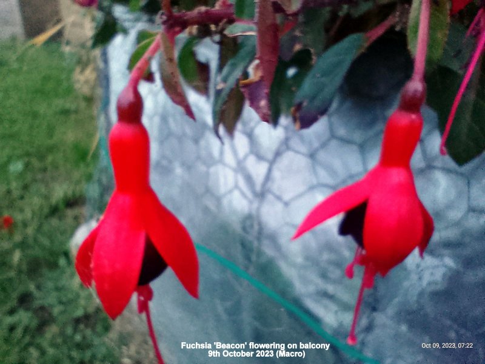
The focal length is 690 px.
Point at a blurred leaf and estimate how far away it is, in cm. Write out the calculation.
Position in the image: (230, 78)
Edge pixels: (216, 133), (244, 37)
Apparent size = √((244 − 216)² + (133 − 37)²) = 100 px
True size ≈ 2.6 cm
Distance = focal length × true size / apparent size = 690 × 2.6 / 100 = 17.9 cm
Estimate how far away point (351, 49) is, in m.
0.17
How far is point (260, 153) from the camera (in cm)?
23.2
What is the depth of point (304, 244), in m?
0.22
